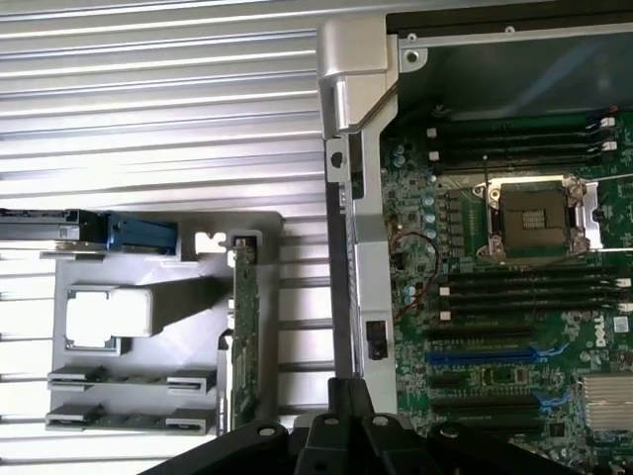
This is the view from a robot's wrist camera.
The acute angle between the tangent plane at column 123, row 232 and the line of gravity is 3 degrees.
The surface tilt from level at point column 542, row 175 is 2 degrees.
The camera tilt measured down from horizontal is 85 degrees.
